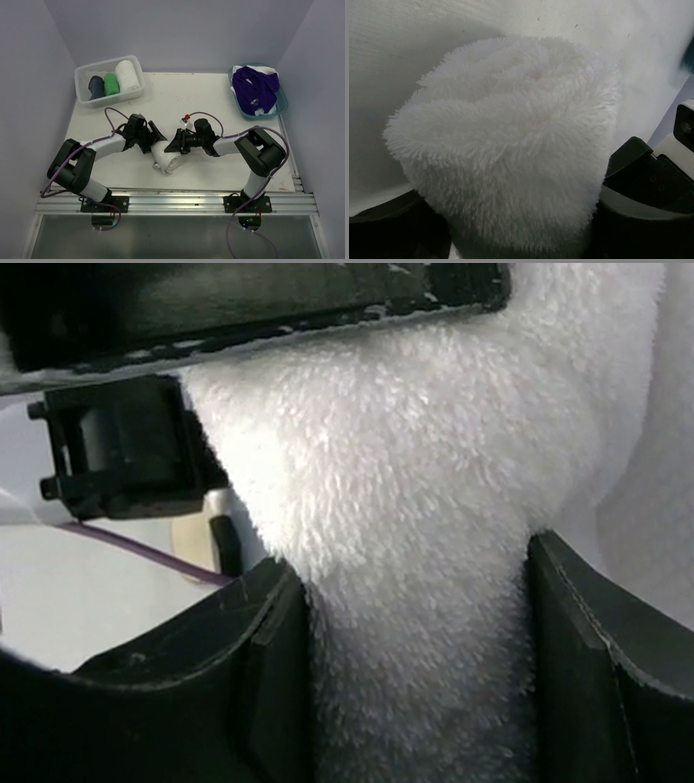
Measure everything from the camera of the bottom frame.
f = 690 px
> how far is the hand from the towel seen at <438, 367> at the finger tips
4.6 cm
